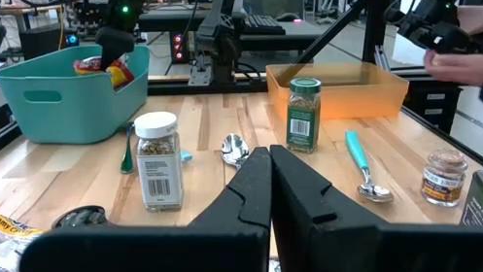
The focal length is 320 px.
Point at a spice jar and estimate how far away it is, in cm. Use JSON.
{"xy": [158, 155], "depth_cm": 33.5}
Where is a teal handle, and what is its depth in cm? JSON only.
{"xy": [353, 141], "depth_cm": 48.4}
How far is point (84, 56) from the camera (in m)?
0.707
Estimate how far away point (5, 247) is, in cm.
27.1
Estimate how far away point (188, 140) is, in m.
0.528
